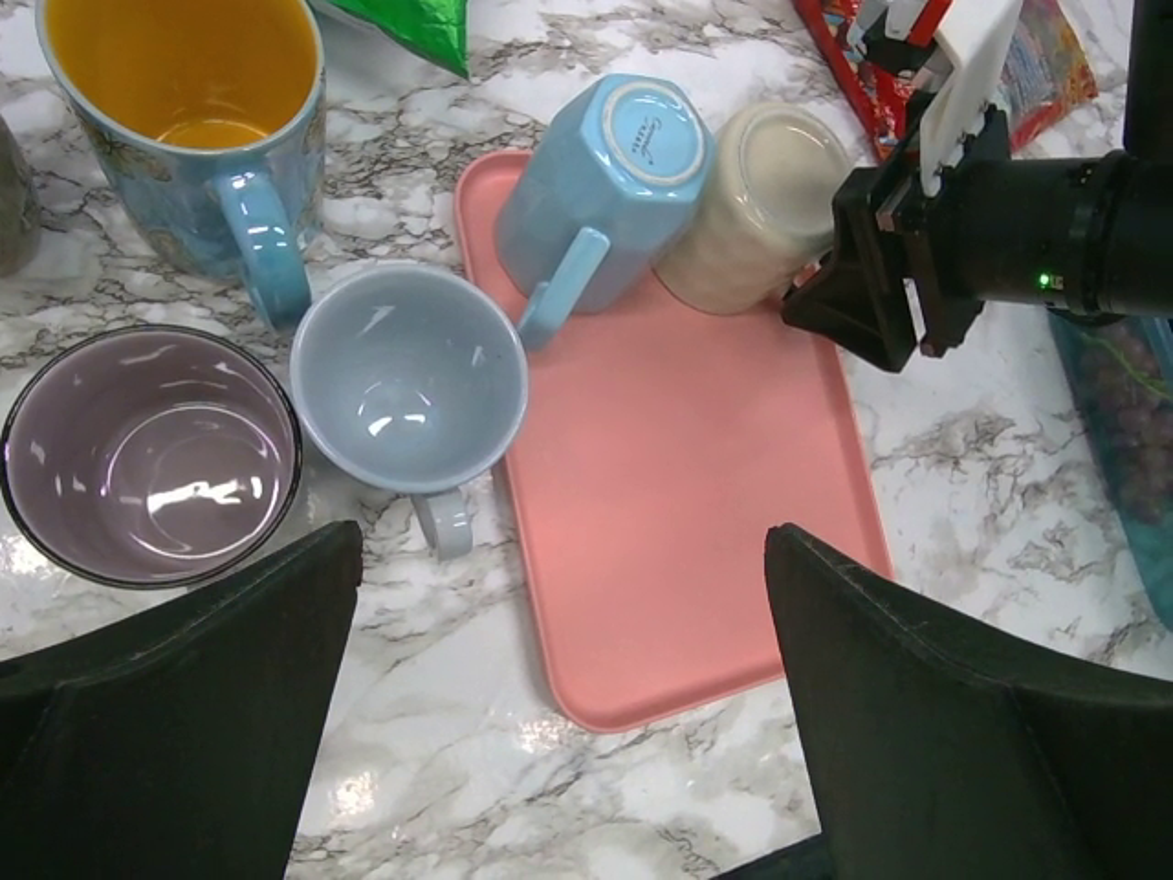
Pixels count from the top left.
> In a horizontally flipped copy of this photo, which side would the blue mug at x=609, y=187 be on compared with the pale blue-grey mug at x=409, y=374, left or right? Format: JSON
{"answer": "left"}
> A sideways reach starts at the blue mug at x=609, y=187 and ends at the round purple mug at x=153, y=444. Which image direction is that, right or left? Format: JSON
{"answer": "left"}
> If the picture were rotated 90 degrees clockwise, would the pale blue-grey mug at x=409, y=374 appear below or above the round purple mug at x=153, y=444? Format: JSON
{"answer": "below"}
